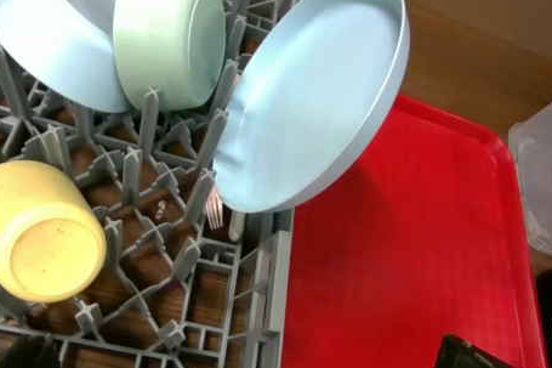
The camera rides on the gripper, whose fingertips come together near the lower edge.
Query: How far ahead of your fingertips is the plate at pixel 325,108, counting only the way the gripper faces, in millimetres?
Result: Approximately 215 millimetres.
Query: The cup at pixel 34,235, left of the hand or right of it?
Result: Left.
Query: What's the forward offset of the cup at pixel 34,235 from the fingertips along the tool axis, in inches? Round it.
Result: Approximately 4 inches.
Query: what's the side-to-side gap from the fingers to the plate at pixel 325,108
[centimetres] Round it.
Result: 6 centimetres right.
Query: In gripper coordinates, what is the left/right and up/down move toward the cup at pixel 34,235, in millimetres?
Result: 106 millimetres left / 23 millimetres down.
